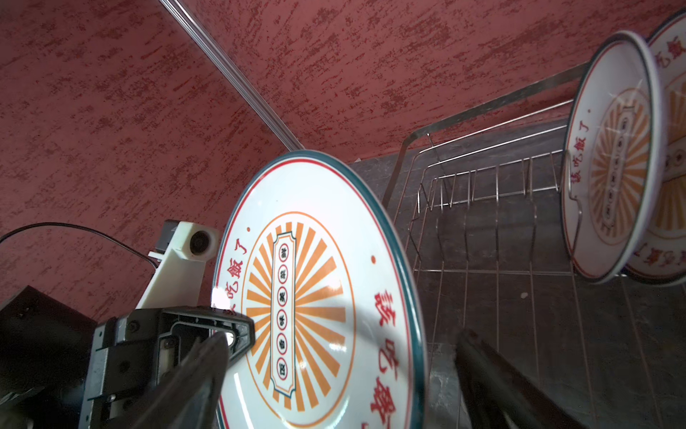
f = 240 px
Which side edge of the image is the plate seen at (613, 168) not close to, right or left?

left

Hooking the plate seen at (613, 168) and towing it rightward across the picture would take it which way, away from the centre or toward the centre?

away from the centre

